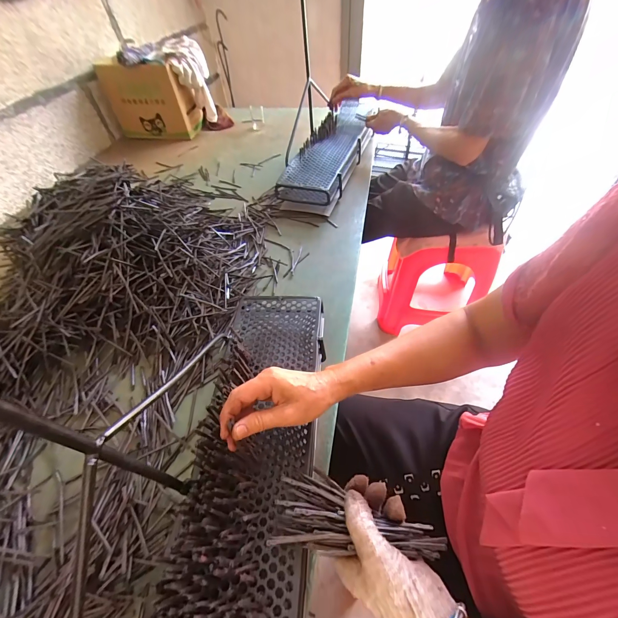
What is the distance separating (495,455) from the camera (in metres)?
0.276

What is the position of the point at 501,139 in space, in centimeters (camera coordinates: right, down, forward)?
(42.8, -37.7, 66.0)

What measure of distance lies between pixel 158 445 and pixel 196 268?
340 mm

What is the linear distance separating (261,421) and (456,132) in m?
0.789

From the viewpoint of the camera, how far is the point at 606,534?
0.610ft

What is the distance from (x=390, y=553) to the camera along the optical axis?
25.8cm

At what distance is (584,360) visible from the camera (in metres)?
0.211

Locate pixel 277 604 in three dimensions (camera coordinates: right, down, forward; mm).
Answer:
(-29, 272, 273)

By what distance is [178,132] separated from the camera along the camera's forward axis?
1.243m

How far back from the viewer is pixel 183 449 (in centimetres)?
44.2

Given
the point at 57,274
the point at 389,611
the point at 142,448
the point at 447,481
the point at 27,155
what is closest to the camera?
the point at 389,611

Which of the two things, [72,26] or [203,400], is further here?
[72,26]

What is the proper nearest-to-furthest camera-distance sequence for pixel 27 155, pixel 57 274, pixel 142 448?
pixel 142 448
pixel 57 274
pixel 27 155

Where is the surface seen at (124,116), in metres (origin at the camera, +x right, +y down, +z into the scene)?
(-0.747, -0.779, 1.199)

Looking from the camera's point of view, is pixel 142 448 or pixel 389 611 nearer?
pixel 389 611

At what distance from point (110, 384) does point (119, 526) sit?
23.5cm

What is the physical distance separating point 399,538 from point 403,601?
0.179 ft

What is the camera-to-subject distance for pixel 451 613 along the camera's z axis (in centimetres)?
24.4

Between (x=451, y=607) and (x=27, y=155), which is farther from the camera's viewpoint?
(x=27, y=155)

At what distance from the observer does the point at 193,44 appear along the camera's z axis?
1.084m

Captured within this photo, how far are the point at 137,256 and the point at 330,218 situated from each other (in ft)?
1.531

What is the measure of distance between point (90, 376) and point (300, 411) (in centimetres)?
43.8

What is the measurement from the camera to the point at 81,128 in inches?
44.22
